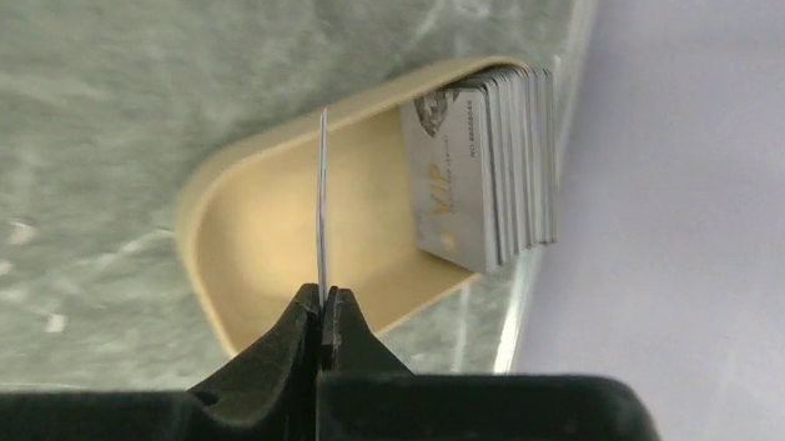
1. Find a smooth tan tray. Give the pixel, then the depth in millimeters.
(248,246), 253 millimeters
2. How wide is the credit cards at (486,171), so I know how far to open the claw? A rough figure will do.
69 millimeters
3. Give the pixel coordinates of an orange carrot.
no orange carrot in view
